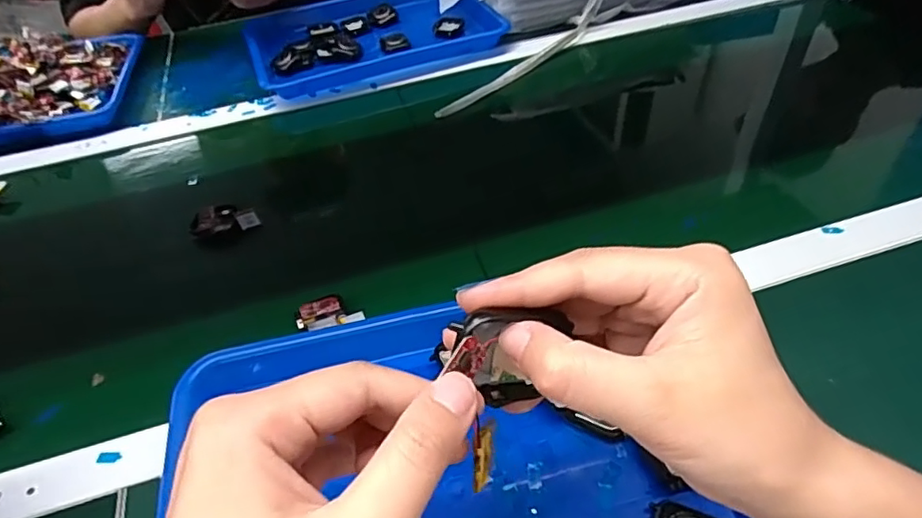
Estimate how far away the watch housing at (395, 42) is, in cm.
76.3
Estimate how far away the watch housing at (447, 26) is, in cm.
78.1
